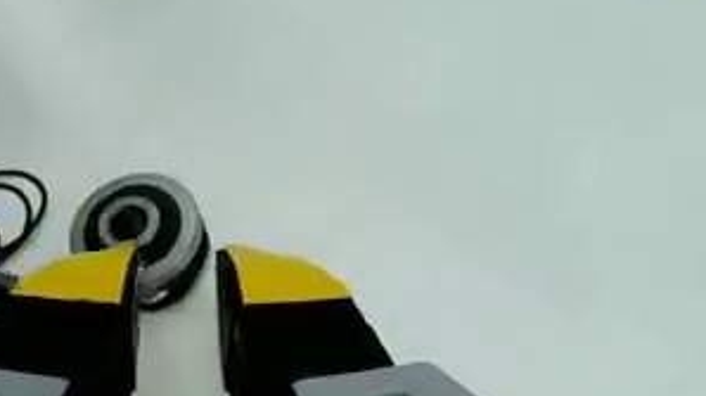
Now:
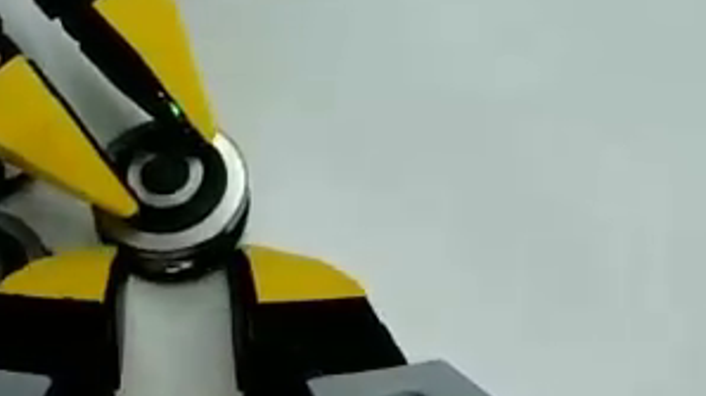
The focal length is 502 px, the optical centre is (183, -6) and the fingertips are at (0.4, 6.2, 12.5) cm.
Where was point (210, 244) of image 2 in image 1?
[178, 277]
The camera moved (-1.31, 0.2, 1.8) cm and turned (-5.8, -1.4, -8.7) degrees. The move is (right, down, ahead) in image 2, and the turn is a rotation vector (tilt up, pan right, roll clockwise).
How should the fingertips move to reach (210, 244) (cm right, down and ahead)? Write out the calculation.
In image 1: (178, 277)
Lens distortion: too large to triangulate
Depth by eye ≈ 10.9 cm
Right of the camera ≈ 0.6 cm
Down from the camera ≈ 6.0 cm
From the fingertips = (right, down, depth) - fingertips = (0.6, 6.0, 10.9) - (0.4, 6.2, 12.5) = (0.2, -0.2, -1.6) cm
Between the fingers? yes
